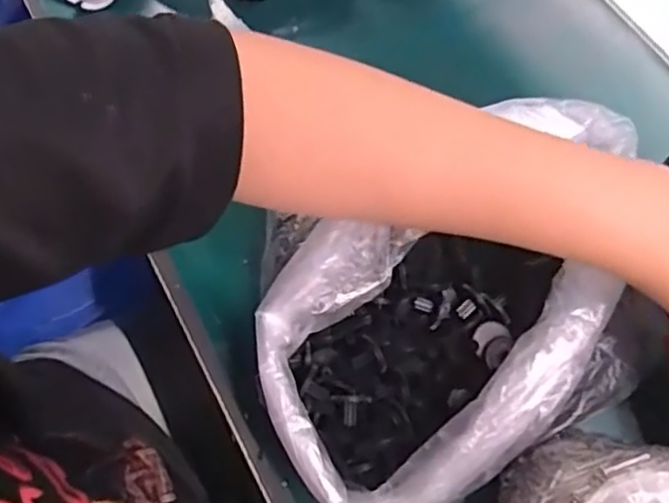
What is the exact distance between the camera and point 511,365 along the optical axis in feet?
0.979

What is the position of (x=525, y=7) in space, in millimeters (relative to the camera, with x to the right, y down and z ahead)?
(131, -168, 445)

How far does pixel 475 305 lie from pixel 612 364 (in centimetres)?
6.8

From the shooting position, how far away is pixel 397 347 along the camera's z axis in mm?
338

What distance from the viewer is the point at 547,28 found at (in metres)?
0.441

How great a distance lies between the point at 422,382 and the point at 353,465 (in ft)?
0.169

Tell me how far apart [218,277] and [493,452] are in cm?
17.6

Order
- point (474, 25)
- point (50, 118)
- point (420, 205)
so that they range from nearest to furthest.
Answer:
1. point (50, 118)
2. point (420, 205)
3. point (474, 25)

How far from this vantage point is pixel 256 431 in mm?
352

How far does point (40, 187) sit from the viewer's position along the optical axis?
0.714 feet

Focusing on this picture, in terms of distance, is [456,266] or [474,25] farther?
[474,25]

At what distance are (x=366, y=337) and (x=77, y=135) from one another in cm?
17.6

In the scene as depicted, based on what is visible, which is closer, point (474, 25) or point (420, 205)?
point (420, 205)

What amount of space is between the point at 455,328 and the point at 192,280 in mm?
151

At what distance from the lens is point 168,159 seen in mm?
251

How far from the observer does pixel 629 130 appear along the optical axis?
323 millimetres

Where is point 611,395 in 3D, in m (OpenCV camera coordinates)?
(0.131, 0.067, 0.324)

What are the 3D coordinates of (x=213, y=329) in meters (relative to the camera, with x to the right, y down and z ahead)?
(-0.067, 0.042, 0.371)

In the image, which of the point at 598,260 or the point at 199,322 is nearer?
the point at 598,260

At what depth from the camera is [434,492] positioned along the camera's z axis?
29.6 centimetres

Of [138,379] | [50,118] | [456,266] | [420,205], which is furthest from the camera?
[138,379]

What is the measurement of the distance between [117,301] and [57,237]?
1.456 ft

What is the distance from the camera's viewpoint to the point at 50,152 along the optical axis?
21.6 cm
